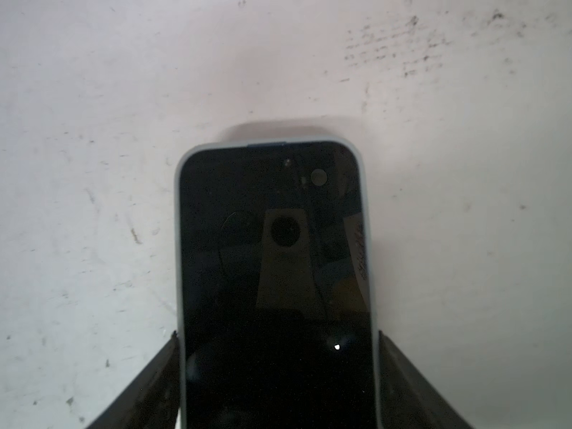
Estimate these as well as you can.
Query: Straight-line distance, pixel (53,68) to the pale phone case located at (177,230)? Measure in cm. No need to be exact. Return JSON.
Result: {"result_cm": 12}
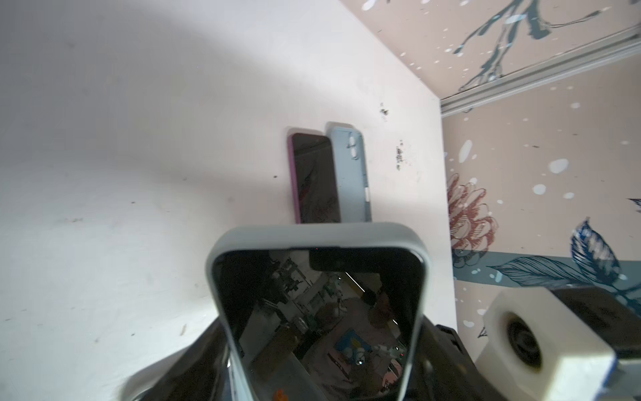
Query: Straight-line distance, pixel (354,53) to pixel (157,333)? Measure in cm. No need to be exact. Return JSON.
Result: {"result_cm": 43}
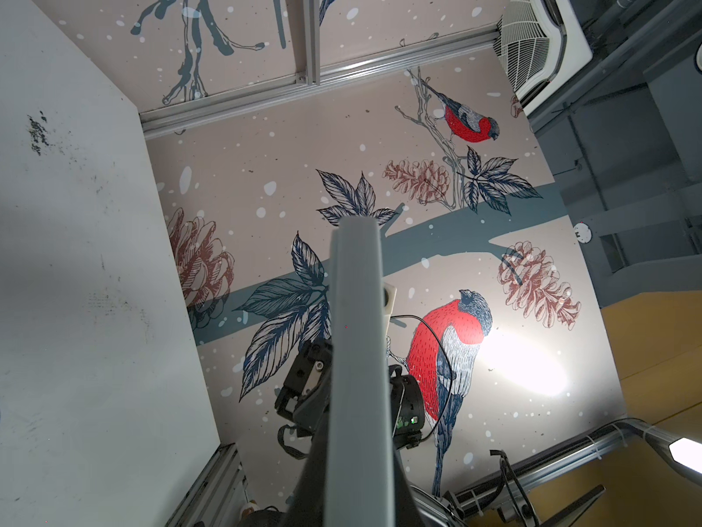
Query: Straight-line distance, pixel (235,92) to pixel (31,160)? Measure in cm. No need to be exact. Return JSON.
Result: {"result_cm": 48}
